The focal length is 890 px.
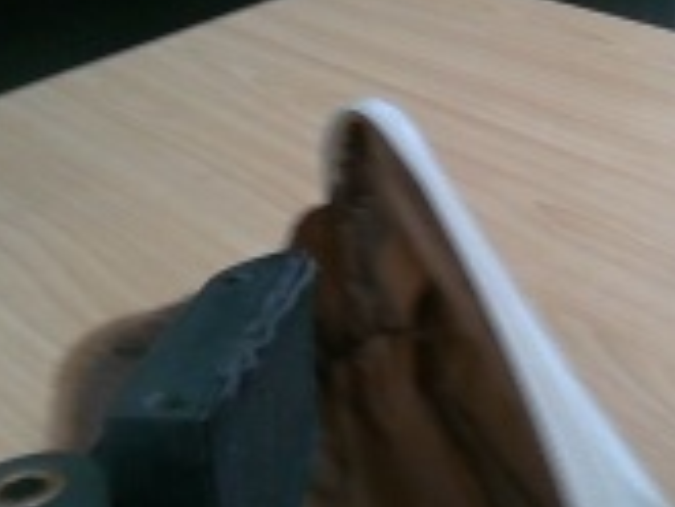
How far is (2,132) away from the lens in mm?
520

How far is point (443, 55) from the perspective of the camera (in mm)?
536

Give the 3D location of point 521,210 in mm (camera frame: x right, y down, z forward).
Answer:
(81, -19, 385)

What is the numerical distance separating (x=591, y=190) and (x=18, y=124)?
0.320 metres

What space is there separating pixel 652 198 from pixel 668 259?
4.6 centimetres

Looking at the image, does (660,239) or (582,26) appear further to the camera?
(582,26)

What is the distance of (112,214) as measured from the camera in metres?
0.427

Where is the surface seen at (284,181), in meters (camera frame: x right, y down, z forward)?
(-0.023, -0.034, 0.433)

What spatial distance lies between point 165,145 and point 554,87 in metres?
0.210

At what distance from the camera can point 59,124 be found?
0.518 metres

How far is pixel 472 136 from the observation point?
44.5 centimetres

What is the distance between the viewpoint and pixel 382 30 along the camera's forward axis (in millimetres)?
581

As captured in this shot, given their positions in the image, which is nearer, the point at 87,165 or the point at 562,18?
the point at 87,165

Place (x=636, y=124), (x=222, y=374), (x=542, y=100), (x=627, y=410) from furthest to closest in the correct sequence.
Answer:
(x=542, y=100), (x=636, y=124), (x=627, y=410), (x=222, y=374)

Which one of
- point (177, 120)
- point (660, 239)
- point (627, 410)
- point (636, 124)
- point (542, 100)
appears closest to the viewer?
point (627, 410)

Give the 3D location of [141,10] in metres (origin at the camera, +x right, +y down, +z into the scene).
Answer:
(-0.181, -0.230, 0.881)

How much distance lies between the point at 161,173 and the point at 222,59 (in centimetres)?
14.3

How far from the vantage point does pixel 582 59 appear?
0.509 m

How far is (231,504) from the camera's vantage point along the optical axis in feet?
0.243

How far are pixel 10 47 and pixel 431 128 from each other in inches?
18.85

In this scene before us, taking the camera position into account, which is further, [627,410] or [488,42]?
[488,42]

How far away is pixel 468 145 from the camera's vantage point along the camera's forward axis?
43.8 cm

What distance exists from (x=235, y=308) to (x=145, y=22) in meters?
0.845
